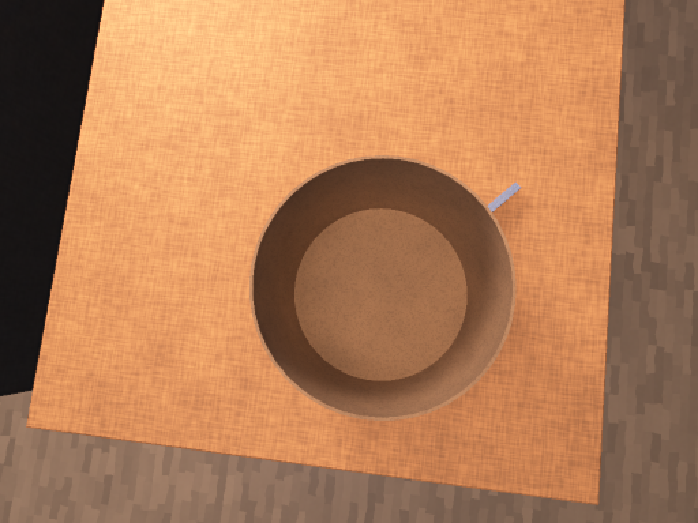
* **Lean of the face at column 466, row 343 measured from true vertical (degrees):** 9
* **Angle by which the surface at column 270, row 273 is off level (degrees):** 85
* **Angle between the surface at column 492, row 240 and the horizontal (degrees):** 88
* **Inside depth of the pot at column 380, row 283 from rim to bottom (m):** 0.12
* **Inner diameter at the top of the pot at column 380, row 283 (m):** 0.21
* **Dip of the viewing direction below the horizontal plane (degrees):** 82
